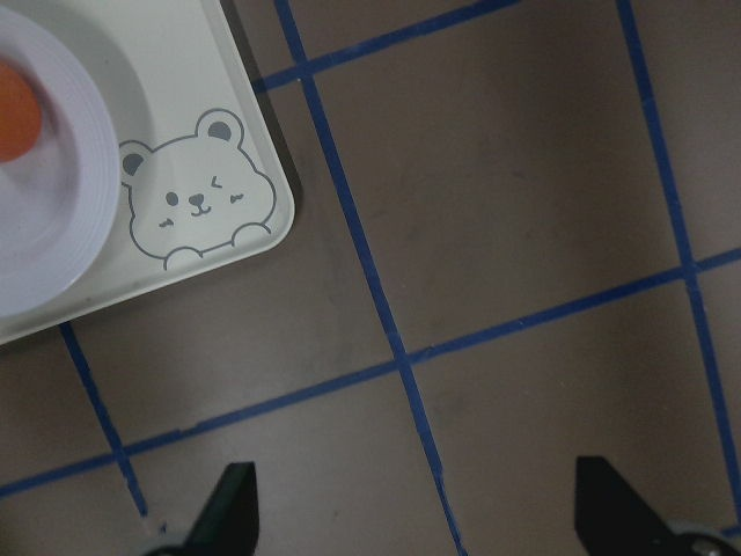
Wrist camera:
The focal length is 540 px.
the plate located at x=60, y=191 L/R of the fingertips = left
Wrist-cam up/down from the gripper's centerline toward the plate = up
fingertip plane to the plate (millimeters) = 256
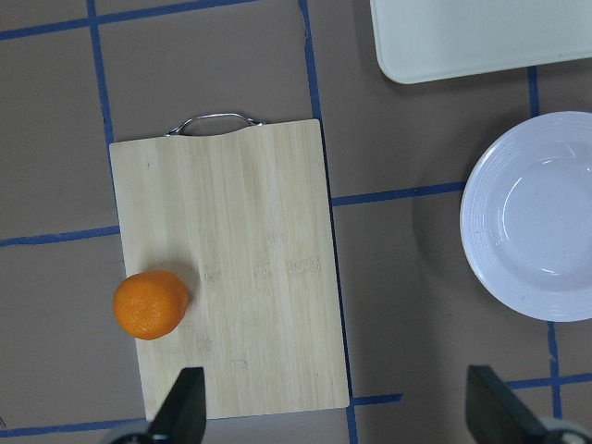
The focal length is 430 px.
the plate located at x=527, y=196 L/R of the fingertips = right
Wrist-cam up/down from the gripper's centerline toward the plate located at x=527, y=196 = up
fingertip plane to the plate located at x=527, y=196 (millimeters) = 328
